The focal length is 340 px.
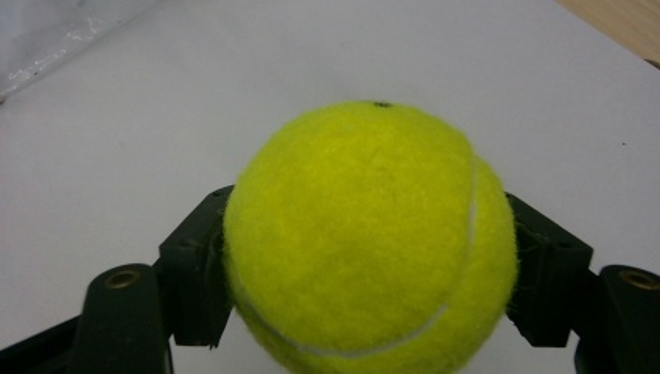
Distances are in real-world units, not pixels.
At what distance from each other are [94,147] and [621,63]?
1.170 ft

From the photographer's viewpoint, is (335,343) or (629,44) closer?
(335,343)

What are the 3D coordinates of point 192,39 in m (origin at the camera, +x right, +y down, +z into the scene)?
(-0.096, -0.103, 0.237)

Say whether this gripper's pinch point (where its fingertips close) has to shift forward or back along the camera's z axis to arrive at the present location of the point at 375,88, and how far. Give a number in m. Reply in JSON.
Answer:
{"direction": "forward", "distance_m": 0.114}

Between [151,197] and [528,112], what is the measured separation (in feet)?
0.801

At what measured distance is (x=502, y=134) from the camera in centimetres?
21.6

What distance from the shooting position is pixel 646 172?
209 millimetres

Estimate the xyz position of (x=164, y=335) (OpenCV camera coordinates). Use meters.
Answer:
(-0.026, 0.024, 0.053)

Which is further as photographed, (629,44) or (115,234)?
(629,44)

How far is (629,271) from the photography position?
0.065m

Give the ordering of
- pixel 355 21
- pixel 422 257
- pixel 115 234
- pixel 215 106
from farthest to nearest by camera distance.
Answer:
pixel 355 21 > pixel 215 106 > pixel 115 234 > pixel 422 257

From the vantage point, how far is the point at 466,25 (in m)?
0.243

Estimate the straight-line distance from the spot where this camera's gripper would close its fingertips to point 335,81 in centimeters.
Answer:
13.9

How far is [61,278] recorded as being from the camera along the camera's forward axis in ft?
0.611

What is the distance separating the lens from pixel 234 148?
212 millimetres

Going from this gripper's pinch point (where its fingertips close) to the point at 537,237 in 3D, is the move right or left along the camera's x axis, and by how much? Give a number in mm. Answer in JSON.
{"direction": "right", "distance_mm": 37}

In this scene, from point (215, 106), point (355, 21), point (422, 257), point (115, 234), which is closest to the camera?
point (422, 257)

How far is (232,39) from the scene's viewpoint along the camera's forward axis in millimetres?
237

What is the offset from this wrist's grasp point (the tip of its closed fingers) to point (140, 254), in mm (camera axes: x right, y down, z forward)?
(-116, 32, 79)

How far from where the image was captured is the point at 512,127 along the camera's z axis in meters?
0.218

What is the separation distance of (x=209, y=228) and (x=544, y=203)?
0.659 ft

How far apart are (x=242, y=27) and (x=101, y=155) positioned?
0.127 metres

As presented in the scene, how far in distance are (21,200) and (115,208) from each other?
0.188ft

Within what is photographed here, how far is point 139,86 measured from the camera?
8.84 inches

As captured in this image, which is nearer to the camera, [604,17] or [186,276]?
[186,276]

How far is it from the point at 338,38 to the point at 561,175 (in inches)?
6.73

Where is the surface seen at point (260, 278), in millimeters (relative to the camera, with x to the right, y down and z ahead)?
(-13, 17, 63)
